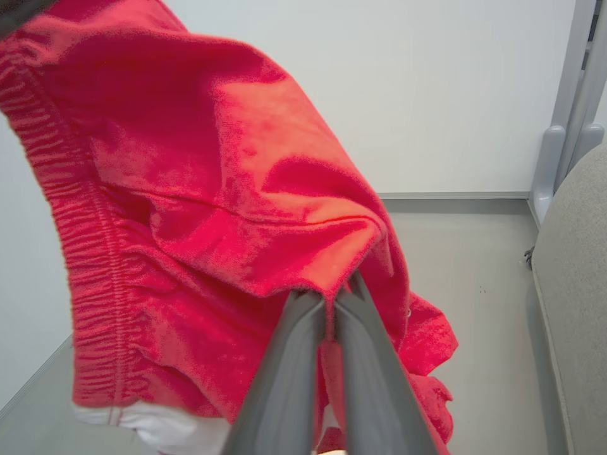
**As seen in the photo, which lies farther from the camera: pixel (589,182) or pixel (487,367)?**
pixel (487,367)

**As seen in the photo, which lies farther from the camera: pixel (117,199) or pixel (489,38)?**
pixel (489,38)

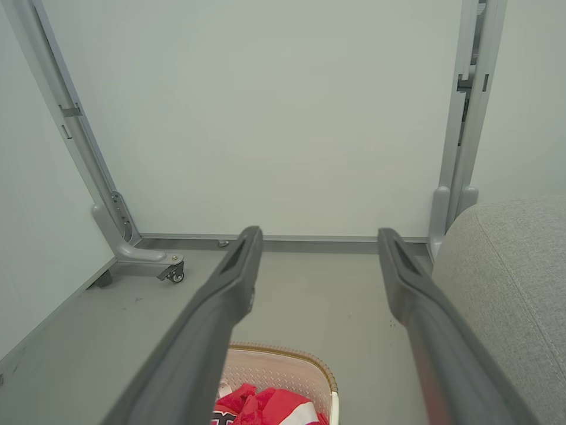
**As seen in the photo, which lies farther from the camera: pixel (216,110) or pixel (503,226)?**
pixel (216,110)

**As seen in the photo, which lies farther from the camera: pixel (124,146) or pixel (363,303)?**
pixel (124,146)

